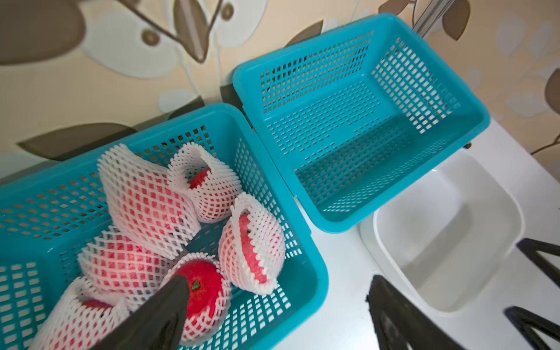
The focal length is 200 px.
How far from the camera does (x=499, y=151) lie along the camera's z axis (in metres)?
0.43

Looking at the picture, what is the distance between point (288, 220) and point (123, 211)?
0.588 ft

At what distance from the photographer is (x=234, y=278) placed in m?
0.22

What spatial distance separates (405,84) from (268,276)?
0.42m

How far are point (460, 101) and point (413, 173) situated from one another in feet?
0.61

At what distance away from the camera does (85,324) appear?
18.9 cm

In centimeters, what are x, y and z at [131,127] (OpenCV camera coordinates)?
(-20.3, -6.0, 26.8)

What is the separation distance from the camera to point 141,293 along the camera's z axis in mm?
224

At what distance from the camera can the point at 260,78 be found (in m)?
0.31

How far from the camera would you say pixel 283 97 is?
0.37 metres

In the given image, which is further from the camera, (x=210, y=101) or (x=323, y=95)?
(x=323, y=95)

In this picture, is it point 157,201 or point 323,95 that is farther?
point 323,95

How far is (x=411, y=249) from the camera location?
0.34m

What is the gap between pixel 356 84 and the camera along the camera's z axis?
44.7cm

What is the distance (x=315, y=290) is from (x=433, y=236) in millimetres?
278

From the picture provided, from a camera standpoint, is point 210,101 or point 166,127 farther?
point 210,101

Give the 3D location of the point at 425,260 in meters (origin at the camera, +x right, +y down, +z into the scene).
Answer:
(0.249, 0.139, 0.332)

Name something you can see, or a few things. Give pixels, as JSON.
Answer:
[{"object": "nets", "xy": [145, 206]}, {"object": "apple basket", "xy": [36, 208]}]
